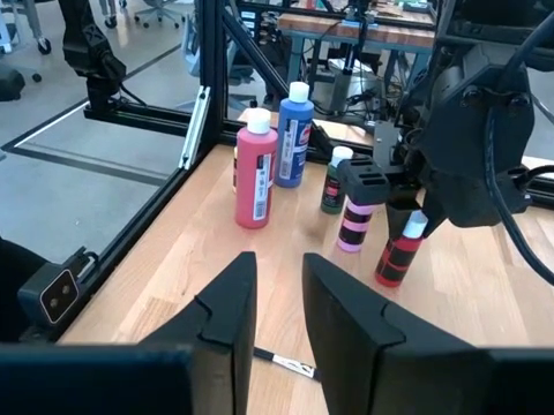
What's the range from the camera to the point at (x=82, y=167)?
About 2.071 metres
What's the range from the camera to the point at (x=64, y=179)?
About 1.972 metres
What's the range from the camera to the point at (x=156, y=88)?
About 3.103 metres
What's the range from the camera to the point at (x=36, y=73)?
About 3.107 metres
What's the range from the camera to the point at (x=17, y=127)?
About 2.378 metres
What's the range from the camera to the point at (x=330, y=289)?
About 0.082 metres
